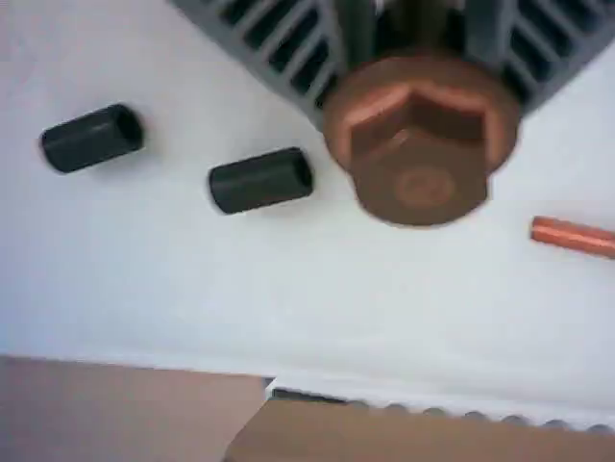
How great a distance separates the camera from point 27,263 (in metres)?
0.237

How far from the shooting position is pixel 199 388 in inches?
9.55

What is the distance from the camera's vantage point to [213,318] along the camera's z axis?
0.235m

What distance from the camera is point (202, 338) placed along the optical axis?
236 mm

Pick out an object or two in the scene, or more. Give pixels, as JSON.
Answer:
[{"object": "copper bolt", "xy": [418, 144]}]

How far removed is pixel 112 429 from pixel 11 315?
82mm

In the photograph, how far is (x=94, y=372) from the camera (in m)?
0.239

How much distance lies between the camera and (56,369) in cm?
23.7

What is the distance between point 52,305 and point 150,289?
0.173 feet

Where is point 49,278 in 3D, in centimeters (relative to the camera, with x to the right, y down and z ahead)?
(-14.0, 2.5, 23.7)

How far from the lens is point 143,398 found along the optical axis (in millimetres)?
241

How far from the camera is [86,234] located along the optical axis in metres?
0.236

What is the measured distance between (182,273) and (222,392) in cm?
7.0

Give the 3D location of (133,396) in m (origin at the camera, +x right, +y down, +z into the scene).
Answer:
(-0.096, 0.090, 0.240)

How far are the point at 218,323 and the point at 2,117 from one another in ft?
0.525
